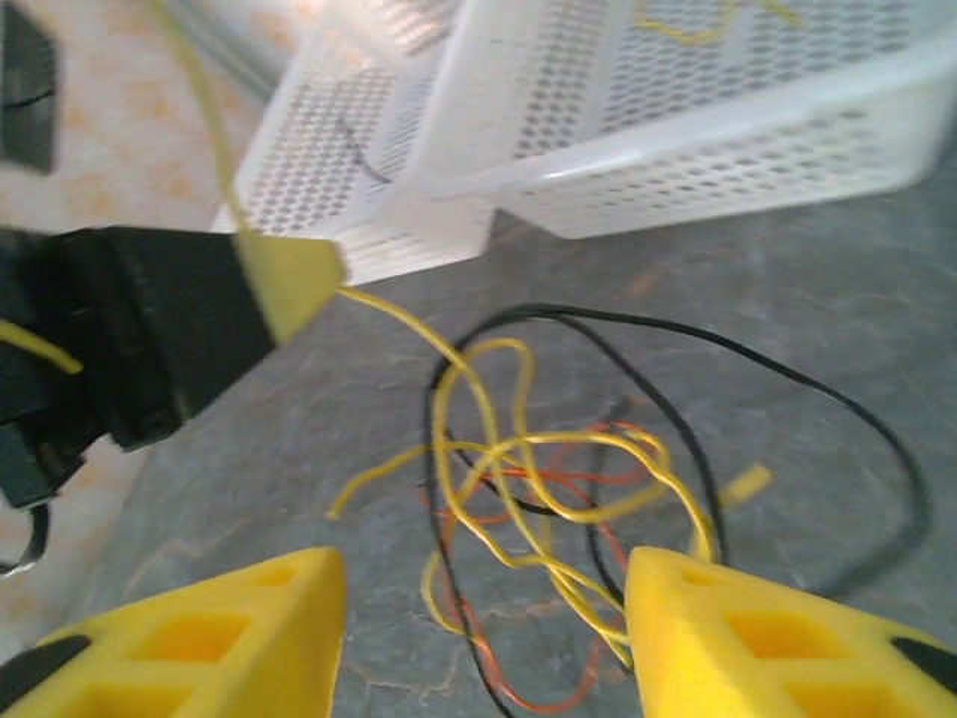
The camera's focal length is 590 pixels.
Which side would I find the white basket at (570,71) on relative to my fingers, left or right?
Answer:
Pretty sure it's right.
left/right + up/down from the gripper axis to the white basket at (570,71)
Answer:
Move the gripper 5.9 centimetres right and 7.3 centimetres up.
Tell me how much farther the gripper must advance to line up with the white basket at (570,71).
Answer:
Roughly 38.2 centimetres.
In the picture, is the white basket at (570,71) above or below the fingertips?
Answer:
In the picture, the white basket at (570,71) is above the fingertips.
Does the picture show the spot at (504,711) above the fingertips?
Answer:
No.
